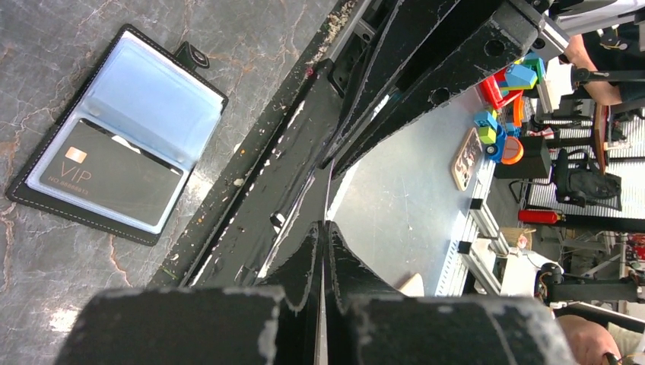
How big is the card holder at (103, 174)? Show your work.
Physical size ≈ 15.7 cm
Opposite edges: (78, 222), (166, 51)
Size in pixels = √((166 - 78)² + (222 - 51)²) = 192 px
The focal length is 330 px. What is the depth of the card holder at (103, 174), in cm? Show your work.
Depth = focal length × physical size / size in pixels = 330 × 15.7 / 192 = 27.0 cm
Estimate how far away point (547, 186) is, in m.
3.614
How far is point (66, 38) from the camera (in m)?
0.241
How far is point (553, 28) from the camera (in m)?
0.140
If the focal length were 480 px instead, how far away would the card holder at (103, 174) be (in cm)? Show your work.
Depth = focal length × physical size / size in pixels = 480 × 15.7 / 192 = 39.2 cm
